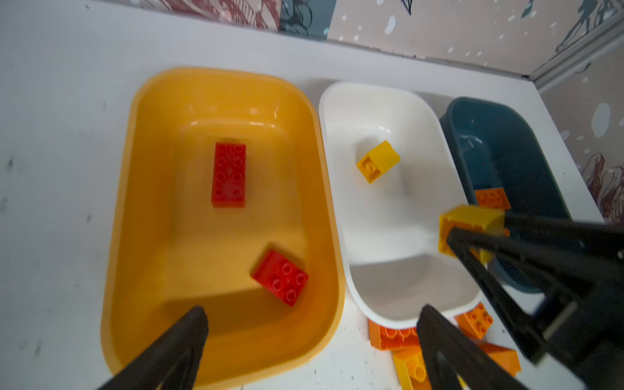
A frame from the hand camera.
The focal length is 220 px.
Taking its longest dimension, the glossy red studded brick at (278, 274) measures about 4.6 centimeters.
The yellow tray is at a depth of 21.2 centimeters.
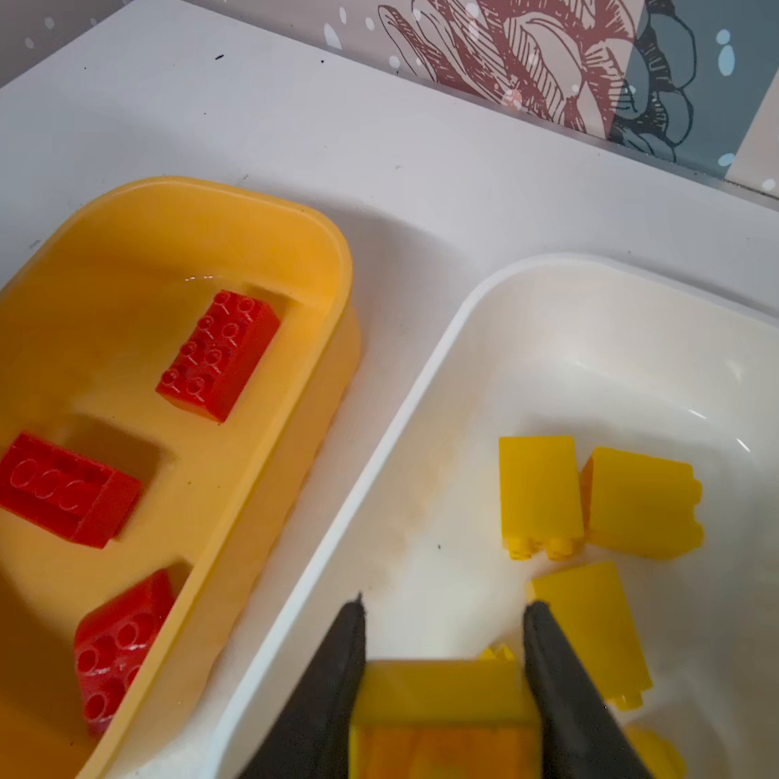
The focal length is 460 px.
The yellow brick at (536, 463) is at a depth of 19.2 centimeters.
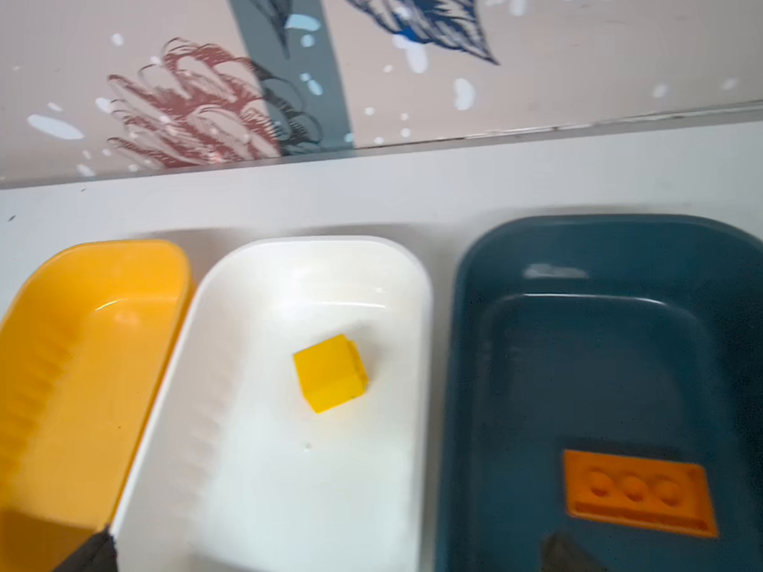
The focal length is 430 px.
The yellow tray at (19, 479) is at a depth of 33.7 centimeters.
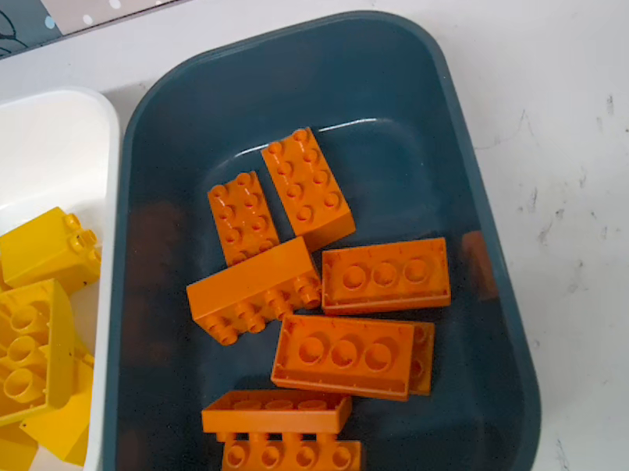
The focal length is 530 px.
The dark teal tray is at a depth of 29.4 centimeters.
